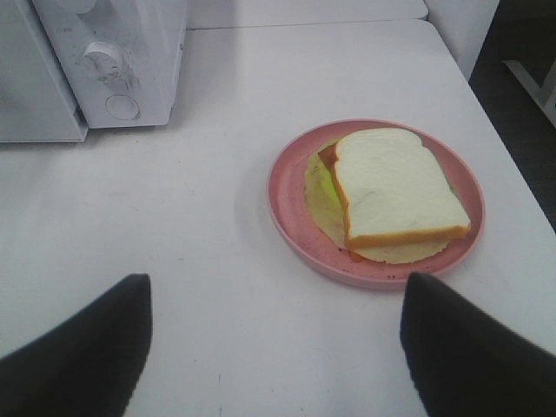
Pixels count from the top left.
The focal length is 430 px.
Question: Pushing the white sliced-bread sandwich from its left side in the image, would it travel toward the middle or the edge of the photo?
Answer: the edge

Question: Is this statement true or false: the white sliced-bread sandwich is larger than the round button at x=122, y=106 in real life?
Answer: true

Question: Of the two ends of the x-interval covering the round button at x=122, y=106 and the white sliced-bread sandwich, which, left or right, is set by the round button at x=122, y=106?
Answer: left

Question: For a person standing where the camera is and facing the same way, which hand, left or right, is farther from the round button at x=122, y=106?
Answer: right

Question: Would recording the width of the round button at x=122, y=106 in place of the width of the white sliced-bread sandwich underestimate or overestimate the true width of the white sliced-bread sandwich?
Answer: underestimate

